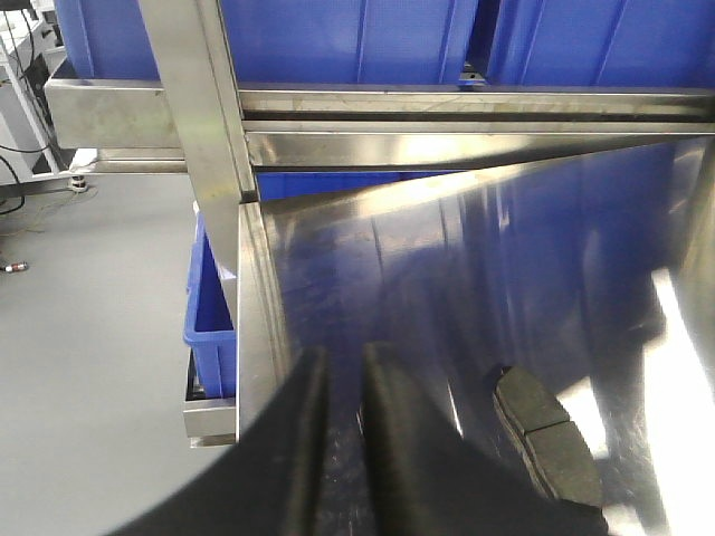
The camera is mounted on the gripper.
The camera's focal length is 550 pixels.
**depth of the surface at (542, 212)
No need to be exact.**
around 0.54 m

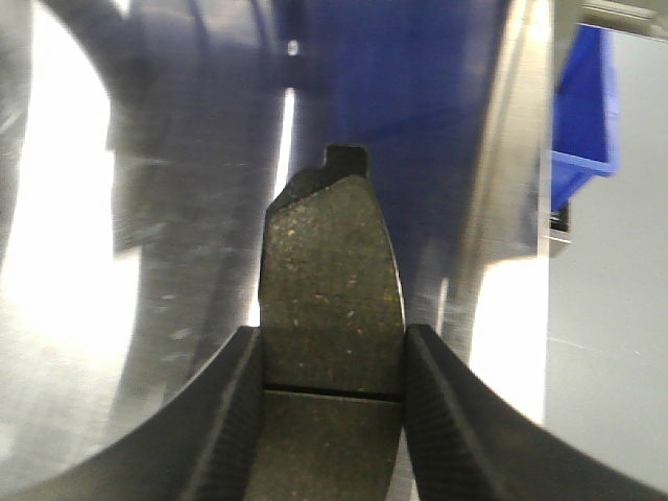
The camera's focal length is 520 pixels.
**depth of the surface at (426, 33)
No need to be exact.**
around 0.42 m

